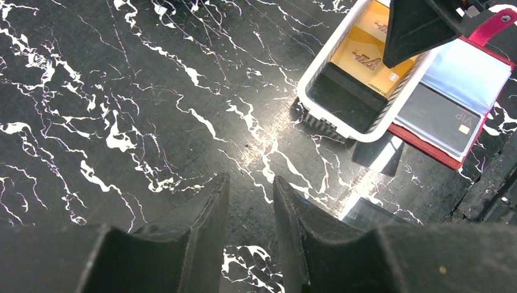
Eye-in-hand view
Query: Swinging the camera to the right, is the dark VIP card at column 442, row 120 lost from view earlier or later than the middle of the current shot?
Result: Later.
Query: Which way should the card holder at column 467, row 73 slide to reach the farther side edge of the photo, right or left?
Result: Left.
